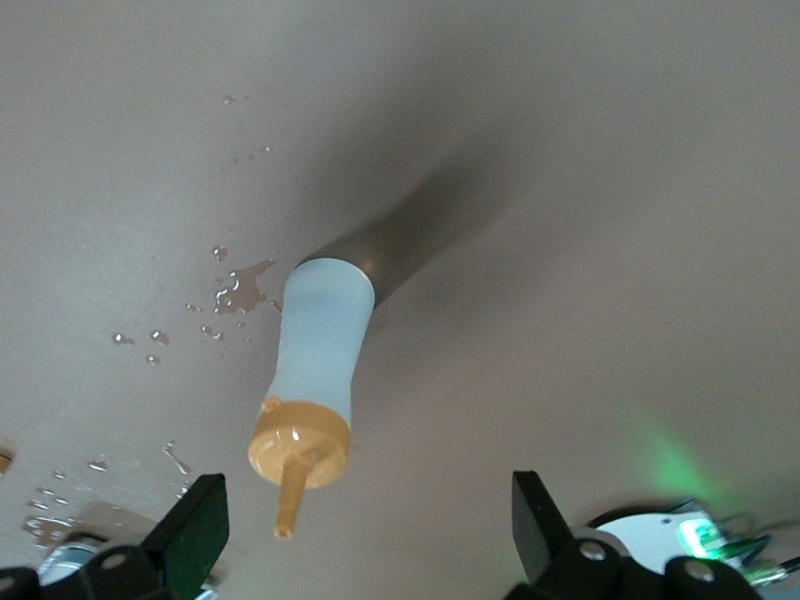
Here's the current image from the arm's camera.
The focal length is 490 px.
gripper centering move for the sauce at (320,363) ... 36 millimetres to the left, then 10 millimetres up
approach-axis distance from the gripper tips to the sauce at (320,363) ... 123 millimetres
